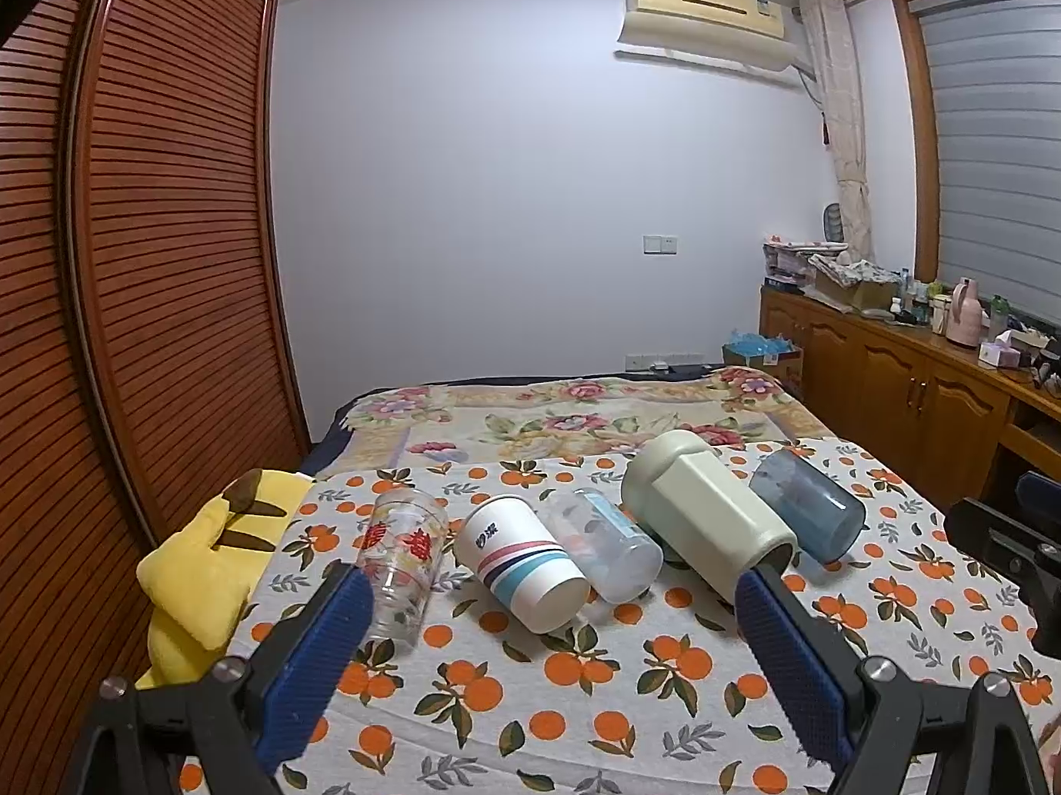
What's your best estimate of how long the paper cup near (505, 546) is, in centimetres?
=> Estimated 10.1 cm.
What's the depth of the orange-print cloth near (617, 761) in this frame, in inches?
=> I'd say 8.5 in.
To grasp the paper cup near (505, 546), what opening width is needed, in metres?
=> It's about 0.057 m across.
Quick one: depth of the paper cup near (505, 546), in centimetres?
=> Depth: 30.9 cm.
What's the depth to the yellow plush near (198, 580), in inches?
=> Its depth is about 16.3 in.
